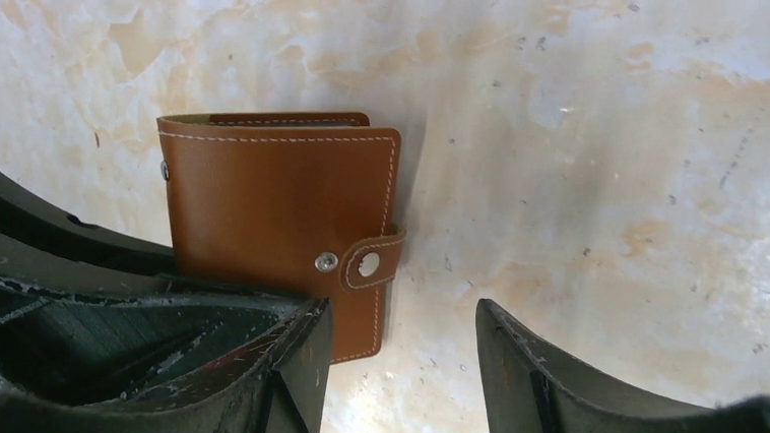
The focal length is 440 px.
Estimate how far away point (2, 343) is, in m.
0.117
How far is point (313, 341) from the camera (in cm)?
12.4
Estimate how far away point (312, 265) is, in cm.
16.4
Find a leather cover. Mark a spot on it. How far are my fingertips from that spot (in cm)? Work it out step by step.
Where the fingertips would meet: at (400, 307), depth ≈ 14.9 cm
Leather cover: at (281, 178), depth ≈ 14.4 cm
Ahead = object depth − fingertip depth = 14.4 − 14.9 = -0.5 cm
Right of the fingertips ≈ -3.9 cm
Down from the fingertips ≈ -4.3 cm
Straight-line distance = √(ahead² + right² + down²) = √((-0.5)² + (-3.9)² + (-4.3)²) = 5.8 cm
